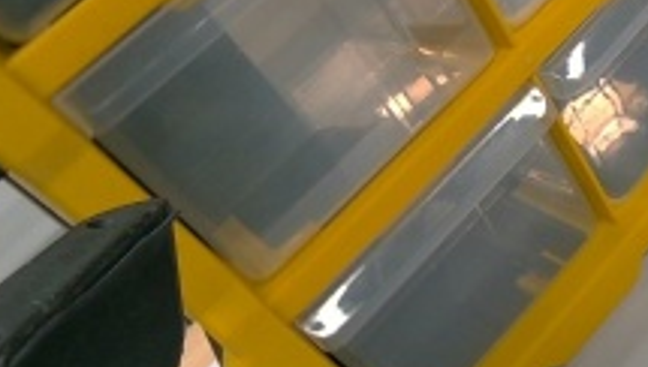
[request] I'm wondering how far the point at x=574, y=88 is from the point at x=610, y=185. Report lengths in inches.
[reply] about 2.3in
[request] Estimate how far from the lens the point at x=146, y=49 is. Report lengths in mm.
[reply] about 172mm
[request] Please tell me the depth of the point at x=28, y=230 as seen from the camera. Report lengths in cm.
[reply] about 132.0cm
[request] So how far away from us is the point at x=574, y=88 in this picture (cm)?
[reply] about 22.7cm
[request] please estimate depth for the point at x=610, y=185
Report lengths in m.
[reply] about 0.262m
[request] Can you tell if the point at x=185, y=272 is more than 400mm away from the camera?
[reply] no
